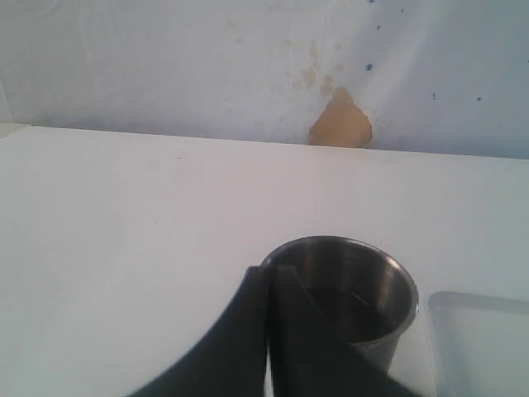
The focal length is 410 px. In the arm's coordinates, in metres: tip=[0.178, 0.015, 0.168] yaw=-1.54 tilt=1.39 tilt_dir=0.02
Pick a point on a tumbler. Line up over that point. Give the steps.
Tumbler: at (364, 289)
Where the gripper would land: below the image
Gap right in the image ≈ 0.067 m
Gap up in the image ≈ 0.104 m
Image right, in the arm's axes = (cos(yaw), sin(yaw)) = (cos(-1.54), sin(-1.54)) = (0.031, -1.000)
Image up, in the arm's axes = (-sin(yaw), cos(yaw)) = (1.000, 0.031)
Move = gap right × image right + gap up × image up = 0.067 × (0.031, -1.000) + 0.104 × (1.000, 0.031) = (0.106, -0.064) m
Target = tip + move = (0.178, 0.015) + (0.106, -0.064) = (0.284, -0.049) m
Distance to move = √(0.106² + (-0.064)²) = 0.124 m
Lined up to begin with (within 0.02 m)? 0.124 ≥ 0.02, so no
